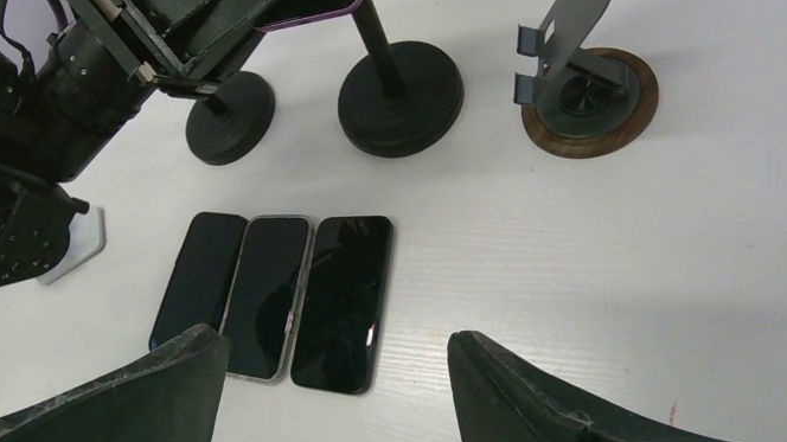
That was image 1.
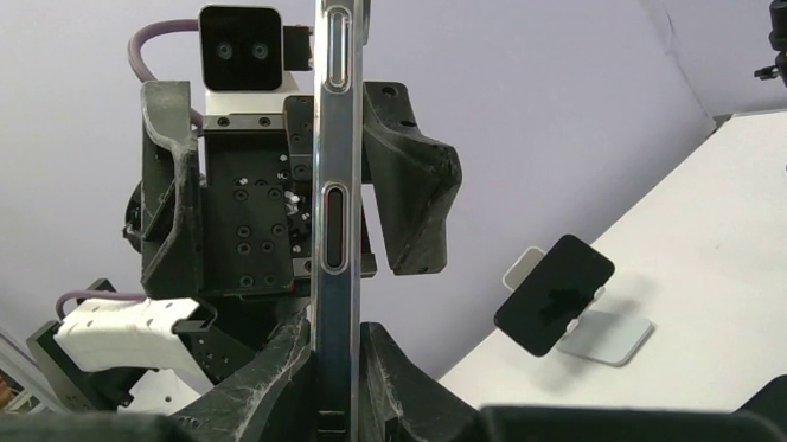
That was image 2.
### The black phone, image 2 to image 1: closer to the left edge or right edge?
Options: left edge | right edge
left edge

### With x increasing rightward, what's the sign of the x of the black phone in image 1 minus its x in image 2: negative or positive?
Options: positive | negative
negative

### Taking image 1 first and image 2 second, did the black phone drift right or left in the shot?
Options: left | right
right

